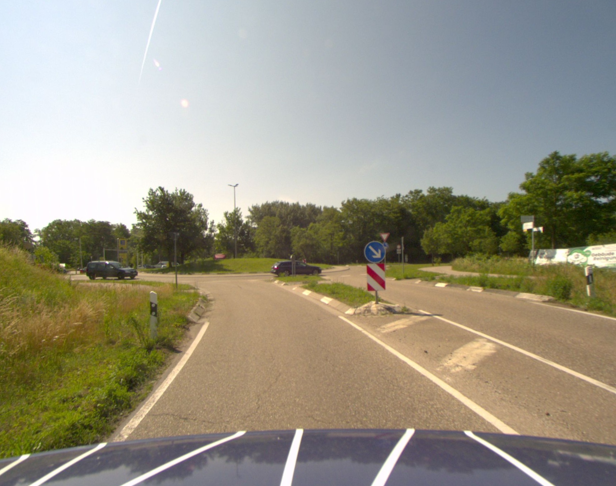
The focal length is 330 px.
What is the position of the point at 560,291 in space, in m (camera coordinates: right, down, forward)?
(7.11, 1.40, 9.39)

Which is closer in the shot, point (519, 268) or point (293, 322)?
point (293, 322)

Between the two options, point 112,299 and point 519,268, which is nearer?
point 112,299

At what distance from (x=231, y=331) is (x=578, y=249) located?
24969mm

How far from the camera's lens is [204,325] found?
8.69 meters

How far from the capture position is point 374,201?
71833 mm

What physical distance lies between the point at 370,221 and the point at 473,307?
6355cm

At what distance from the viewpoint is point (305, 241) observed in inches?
2665

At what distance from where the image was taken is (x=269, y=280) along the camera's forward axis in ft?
84.4

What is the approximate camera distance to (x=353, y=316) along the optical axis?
8.81m

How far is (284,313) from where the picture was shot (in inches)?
398

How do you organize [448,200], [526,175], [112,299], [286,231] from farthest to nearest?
[448,200], [286,231], [526,175], [112,299]

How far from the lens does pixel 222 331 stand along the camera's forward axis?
781cm

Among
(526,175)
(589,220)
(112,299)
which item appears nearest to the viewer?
(112,299)

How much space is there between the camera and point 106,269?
2841 cm

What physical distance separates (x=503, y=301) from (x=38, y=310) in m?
14.0

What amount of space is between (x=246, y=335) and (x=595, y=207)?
2831cm

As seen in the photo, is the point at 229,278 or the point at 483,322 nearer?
the point at 483,322

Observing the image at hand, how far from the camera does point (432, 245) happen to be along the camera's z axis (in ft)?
173

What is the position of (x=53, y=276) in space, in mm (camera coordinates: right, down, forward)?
(-10793, 1421, 13536)

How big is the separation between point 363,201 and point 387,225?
8.94 m

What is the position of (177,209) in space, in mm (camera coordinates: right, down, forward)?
(-16253, -4097, 40676)

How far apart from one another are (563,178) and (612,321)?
23.3 meters
